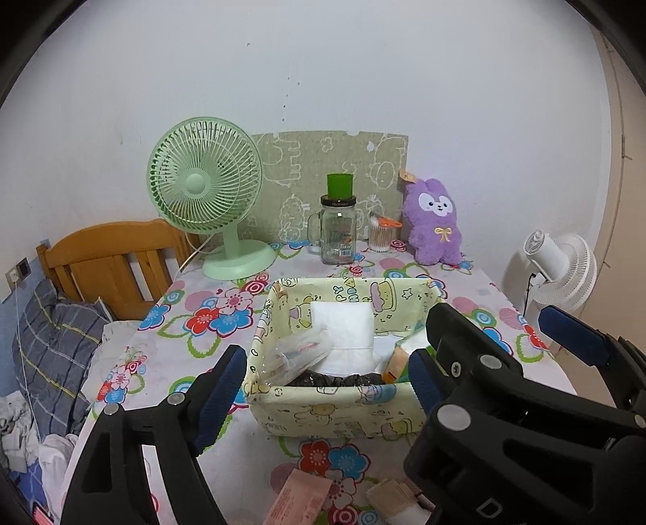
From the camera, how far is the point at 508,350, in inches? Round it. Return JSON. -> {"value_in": 12}
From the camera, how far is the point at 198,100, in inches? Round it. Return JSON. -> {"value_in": 17}
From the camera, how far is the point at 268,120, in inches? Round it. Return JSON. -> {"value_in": 19}
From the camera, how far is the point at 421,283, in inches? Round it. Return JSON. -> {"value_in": 11}
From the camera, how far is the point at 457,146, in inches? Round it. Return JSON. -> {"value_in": 21}
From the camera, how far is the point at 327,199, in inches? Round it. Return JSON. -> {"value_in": 18}
